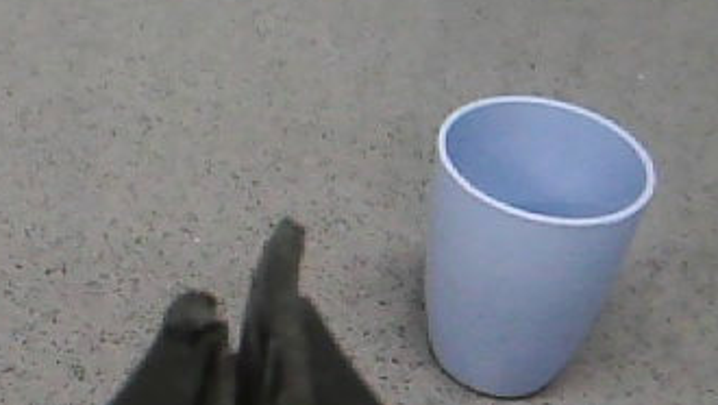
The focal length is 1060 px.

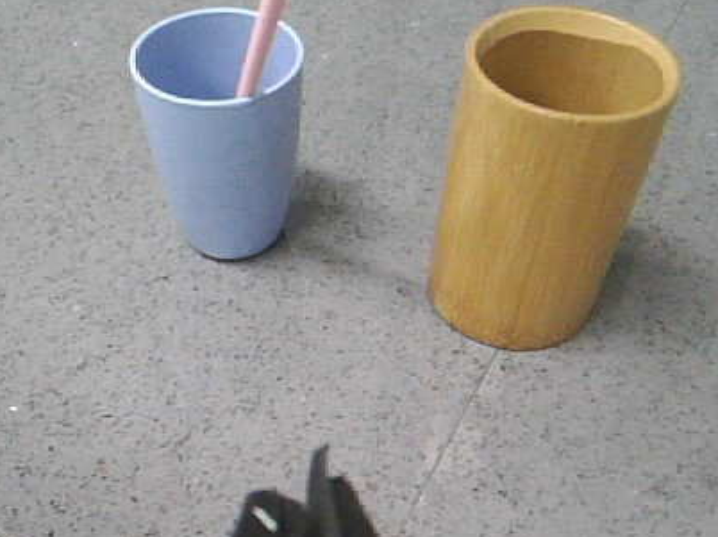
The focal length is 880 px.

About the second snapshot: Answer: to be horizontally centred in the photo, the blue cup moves right.
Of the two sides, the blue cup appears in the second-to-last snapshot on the right.
